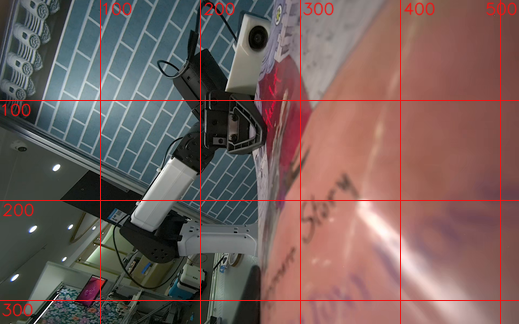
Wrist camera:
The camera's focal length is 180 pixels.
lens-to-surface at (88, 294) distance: 2.373m
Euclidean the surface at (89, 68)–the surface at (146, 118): 0.179m
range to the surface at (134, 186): 0.666m
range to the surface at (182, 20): 0.516m
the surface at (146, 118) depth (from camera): 0.603m
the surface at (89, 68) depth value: 0.532m
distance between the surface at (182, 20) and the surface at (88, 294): 3.372m
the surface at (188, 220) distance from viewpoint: 0.428m
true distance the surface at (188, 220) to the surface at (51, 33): 0.605m
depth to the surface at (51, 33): 0.492m
